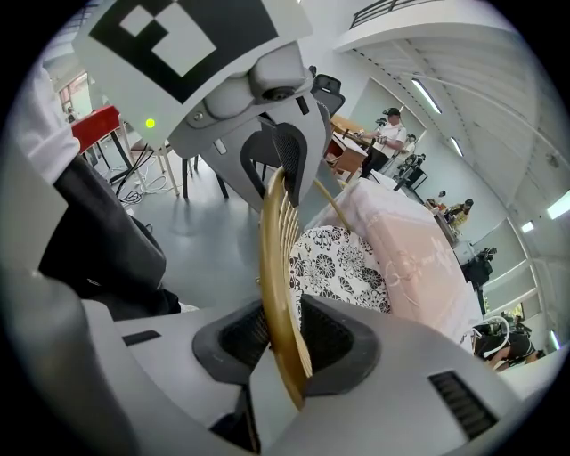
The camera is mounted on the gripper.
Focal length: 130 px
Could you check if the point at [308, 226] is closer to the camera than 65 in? yes
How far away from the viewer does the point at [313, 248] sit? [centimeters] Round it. ~40 cm
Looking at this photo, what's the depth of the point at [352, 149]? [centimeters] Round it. ~156 cm
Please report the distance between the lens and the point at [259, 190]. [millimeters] ~124 mm
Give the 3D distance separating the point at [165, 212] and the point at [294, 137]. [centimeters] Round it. ~115 cm
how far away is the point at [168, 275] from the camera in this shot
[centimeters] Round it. ~60 cm
